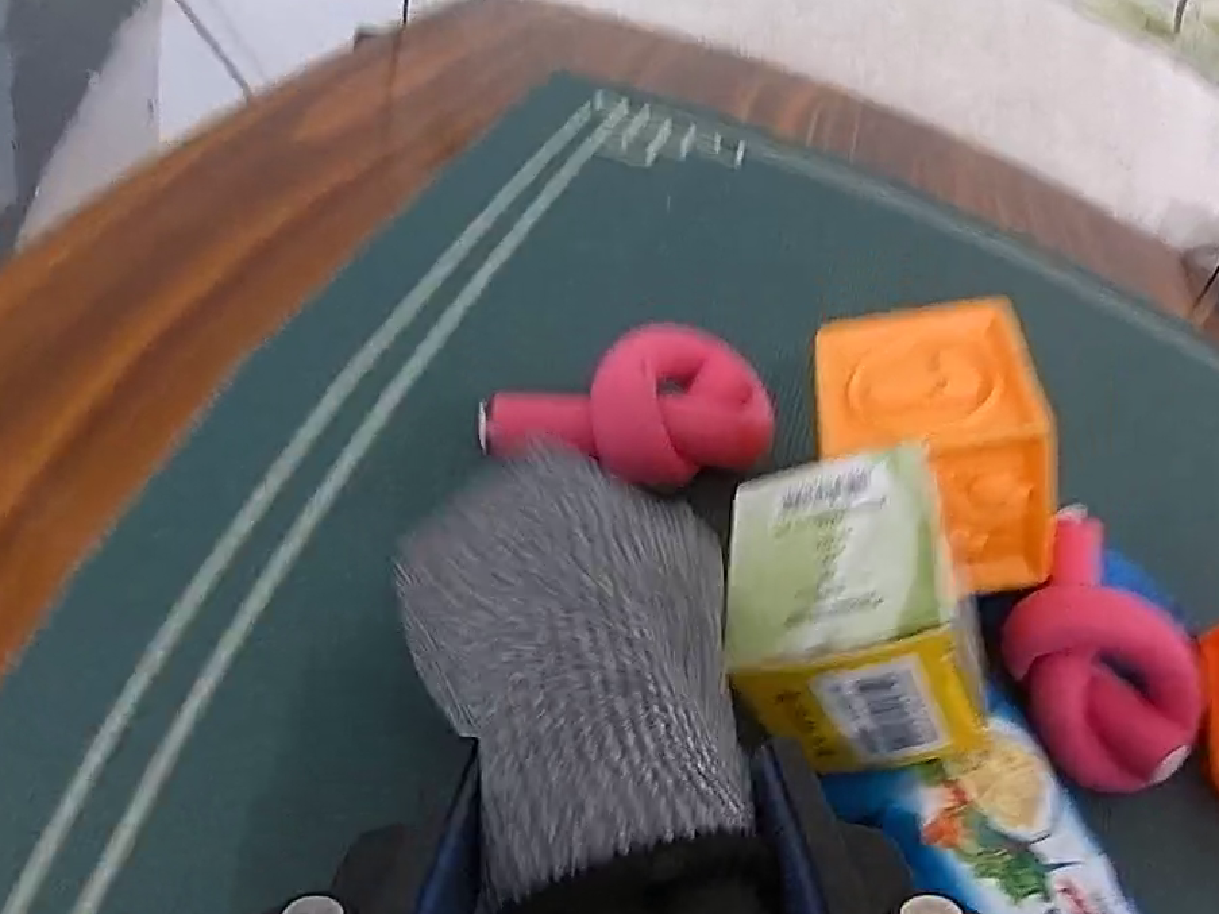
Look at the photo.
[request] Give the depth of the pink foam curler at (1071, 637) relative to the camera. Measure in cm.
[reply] It's about 17.8 centimetres away.
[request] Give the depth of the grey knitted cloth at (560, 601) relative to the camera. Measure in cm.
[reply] It's about 11.7 centimetres away.
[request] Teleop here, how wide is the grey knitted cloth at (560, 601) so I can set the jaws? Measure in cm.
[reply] I'd put it at 4.6 centimetres.
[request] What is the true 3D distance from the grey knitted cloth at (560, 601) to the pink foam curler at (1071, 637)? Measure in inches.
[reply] The distance is about 5.2 inches.
